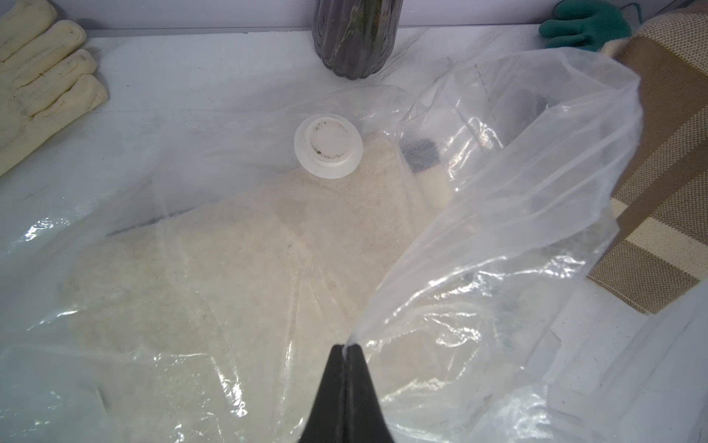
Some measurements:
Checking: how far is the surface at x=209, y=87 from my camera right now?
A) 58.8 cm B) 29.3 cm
B
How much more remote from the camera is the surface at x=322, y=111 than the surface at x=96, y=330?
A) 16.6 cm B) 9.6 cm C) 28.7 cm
B
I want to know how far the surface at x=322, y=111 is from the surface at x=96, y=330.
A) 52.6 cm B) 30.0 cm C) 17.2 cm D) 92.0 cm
B
